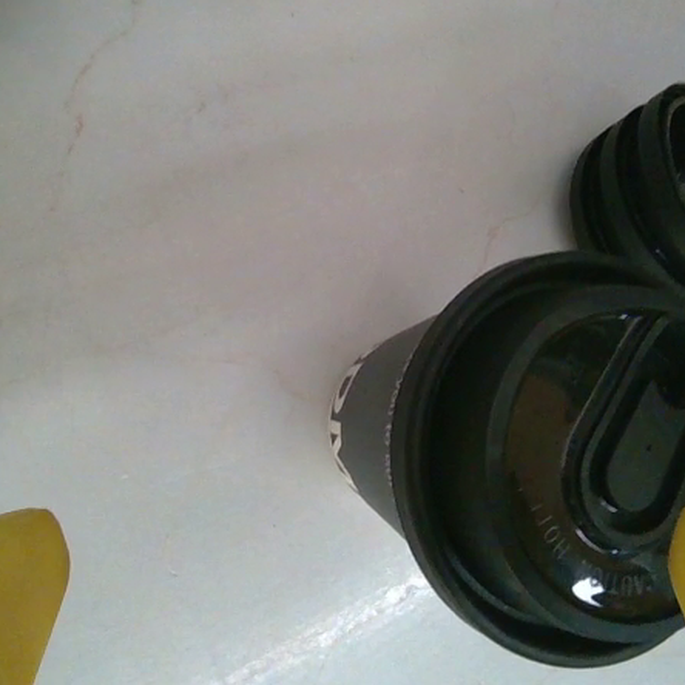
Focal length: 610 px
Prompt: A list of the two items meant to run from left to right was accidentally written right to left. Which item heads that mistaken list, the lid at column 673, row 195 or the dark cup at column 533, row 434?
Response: the lid

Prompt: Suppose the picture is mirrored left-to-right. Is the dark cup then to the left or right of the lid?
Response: right

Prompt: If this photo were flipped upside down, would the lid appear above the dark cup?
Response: no

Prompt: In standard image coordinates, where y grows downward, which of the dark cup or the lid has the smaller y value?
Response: the lid

